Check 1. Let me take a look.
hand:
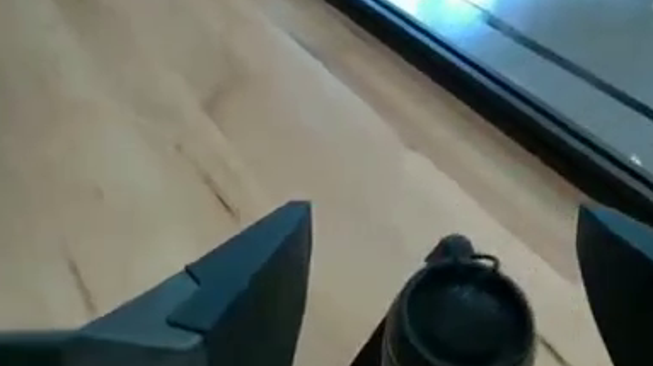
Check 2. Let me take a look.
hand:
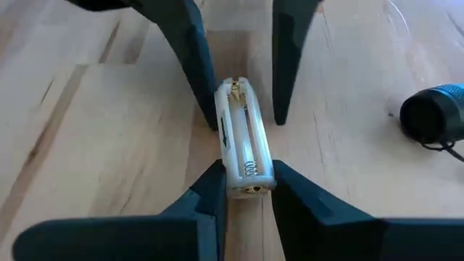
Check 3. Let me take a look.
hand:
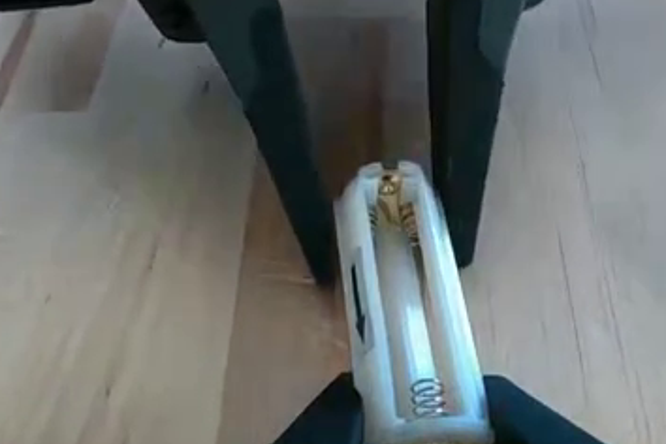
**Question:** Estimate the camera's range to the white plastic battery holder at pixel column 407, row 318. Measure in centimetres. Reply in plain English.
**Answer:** That's 10.2 cm.

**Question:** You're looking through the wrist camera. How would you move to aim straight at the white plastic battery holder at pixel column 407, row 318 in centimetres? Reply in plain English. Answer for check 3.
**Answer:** Go 0.5 cm to the left and 1.7 cm up.

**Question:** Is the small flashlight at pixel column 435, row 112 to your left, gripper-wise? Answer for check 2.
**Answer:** No

